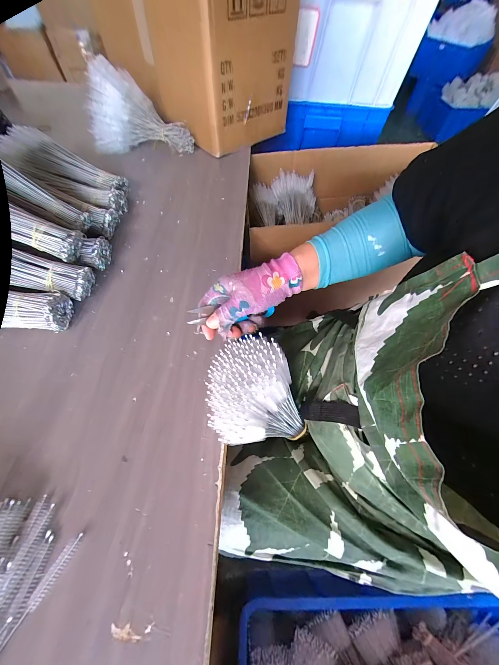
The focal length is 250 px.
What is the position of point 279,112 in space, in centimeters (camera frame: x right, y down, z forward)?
(7.9, -57.8, 65.1)

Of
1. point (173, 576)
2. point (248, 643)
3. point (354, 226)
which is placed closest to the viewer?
point (173, 576)

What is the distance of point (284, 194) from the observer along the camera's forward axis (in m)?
0.683

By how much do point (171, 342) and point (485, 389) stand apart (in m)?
0.325

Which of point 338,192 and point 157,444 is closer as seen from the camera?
point 157,444

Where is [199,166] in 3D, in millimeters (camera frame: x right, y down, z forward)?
(-122, -403, 603)

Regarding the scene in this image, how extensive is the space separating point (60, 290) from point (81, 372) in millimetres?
122

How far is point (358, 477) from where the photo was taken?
0.988ft

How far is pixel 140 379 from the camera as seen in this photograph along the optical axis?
1.037ft

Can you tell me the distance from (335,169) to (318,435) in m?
0.720

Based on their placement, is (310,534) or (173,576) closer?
(173,576)

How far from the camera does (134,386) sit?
31.1cm

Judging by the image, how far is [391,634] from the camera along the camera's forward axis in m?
0.509

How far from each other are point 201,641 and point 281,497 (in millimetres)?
148

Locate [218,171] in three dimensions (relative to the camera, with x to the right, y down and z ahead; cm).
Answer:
(-7.4, -37.8, 58.2)

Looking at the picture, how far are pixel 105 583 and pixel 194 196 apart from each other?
602 mm

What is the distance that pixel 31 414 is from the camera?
0.945ft

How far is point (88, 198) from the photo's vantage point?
0.451m

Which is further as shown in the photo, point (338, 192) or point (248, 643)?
point (338, 192)

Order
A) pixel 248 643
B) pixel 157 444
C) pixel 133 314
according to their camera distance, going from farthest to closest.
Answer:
pixel 248 643 → pixel 133 314 → pixel 157 444

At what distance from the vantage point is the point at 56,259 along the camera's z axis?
0.353m

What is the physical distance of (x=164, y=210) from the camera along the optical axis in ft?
1.639

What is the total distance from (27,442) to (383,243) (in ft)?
1.538
